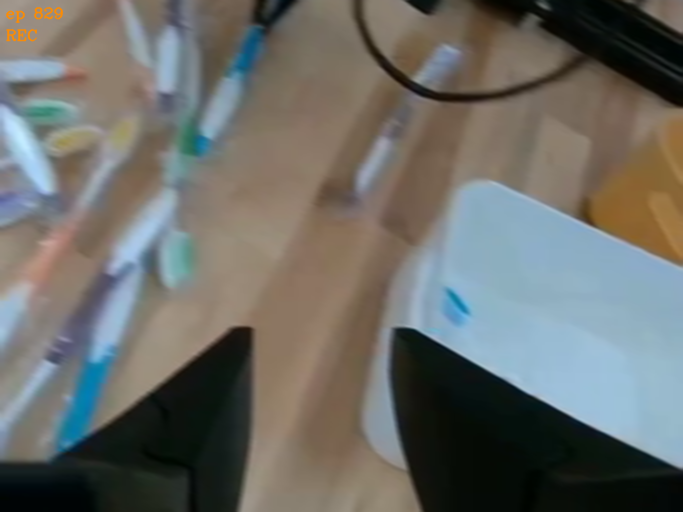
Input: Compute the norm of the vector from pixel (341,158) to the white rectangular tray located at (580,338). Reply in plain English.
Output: Close to 0.191 metres.
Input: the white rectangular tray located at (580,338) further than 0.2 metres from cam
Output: yes
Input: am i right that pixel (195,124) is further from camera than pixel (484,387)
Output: yes
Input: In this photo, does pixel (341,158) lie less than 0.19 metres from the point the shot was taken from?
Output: no
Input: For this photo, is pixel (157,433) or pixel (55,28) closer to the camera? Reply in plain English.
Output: That would be pixel (157,433).
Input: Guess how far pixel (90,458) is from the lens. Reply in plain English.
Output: Around 0.055 metres.
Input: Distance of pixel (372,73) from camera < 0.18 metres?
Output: no
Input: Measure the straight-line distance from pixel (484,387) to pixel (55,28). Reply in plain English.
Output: My estimate is 0.361 metres.
